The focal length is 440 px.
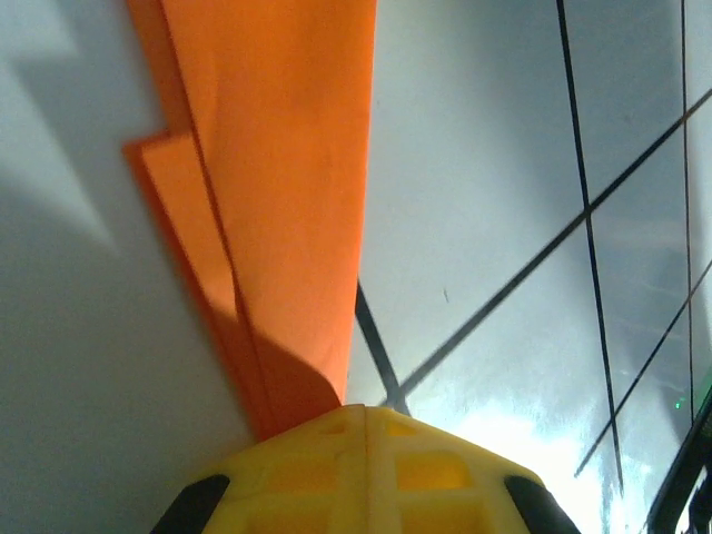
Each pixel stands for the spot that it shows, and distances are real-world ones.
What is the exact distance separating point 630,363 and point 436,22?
6.98 inches

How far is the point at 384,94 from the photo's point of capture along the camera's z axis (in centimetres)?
9.0

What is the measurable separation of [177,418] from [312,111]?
0.189ft

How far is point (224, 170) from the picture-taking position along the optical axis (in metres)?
0.070

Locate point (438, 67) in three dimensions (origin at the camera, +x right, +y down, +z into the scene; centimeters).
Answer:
(1.9, -4.6, 9.9)

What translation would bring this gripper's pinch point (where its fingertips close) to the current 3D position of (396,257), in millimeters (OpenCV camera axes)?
(8, -37, 5)

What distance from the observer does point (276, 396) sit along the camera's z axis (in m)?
0.082

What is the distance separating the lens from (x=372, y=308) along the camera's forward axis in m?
0.096

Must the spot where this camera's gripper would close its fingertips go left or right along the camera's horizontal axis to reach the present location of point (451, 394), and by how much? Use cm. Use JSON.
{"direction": "right", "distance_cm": 2.5}

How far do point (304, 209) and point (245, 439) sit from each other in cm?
4.4

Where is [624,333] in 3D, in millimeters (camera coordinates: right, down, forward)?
(117, 28, 189)

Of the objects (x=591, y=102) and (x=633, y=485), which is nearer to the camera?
(x=591, y=102)

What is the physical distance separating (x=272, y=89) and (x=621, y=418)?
0.211 metres

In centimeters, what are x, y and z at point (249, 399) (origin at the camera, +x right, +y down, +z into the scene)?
(-1.9, 2.4, 8.0)

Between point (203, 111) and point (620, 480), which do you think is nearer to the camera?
point (203, 111)

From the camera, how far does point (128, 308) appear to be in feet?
0.215

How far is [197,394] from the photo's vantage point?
0.074 metres

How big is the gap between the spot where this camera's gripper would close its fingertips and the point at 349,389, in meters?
0.009

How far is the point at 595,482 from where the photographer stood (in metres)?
0.191

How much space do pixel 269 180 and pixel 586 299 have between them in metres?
0.135

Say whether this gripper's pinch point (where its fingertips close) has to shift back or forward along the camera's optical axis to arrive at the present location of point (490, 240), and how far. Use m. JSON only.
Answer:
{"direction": "forward", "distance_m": 0.026}

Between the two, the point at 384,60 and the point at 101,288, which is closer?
the point at 101,288

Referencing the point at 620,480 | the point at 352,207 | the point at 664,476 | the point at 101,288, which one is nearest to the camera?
the point at 101,288

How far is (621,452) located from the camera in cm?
20.7

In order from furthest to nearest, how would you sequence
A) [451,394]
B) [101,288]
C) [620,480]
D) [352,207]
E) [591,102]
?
[620,480] > [591,102] > [451,394] > [352,207] > [101,288]

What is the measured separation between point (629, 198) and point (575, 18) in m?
0.077

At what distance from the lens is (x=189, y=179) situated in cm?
6.8
